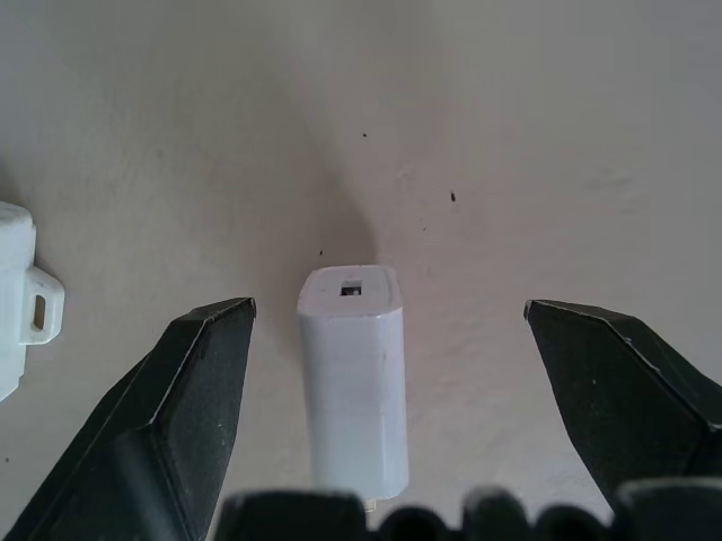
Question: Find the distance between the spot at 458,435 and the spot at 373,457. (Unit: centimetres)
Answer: 4.4cm

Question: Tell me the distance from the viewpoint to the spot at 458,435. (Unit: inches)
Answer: 5.3in

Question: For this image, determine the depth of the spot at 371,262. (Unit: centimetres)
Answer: 12.7cm

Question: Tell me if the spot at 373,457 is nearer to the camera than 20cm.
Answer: Yes

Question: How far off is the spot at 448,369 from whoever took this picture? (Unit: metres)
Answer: 0.131m

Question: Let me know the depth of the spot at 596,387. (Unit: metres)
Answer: 0.078m

